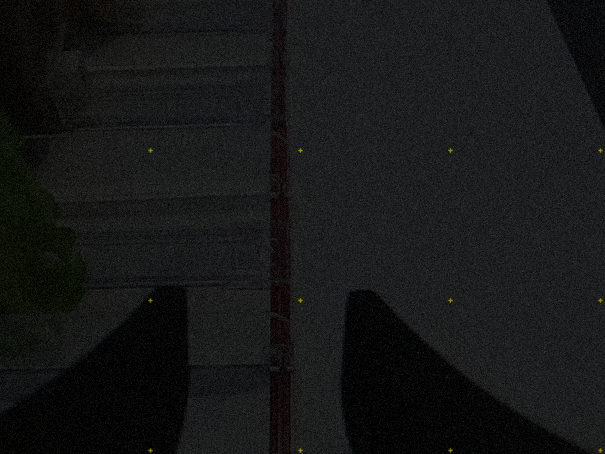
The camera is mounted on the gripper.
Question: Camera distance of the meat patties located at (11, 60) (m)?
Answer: 0.316 m

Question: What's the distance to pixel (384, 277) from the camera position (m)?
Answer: 0.331 m

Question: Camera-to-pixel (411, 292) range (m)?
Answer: 0.327 m

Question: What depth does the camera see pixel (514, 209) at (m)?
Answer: 0.356 m

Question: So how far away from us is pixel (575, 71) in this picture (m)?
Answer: 0.422 m

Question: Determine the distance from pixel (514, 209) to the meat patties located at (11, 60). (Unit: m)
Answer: 0.286 m

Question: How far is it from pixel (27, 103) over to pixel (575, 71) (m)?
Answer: 0.349 m

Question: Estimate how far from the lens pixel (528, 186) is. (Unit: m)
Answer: 0.366 m

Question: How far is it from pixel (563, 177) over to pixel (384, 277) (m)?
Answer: 0.128 m

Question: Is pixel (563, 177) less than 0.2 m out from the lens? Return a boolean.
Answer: false

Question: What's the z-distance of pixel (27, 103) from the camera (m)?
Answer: 0.332 m

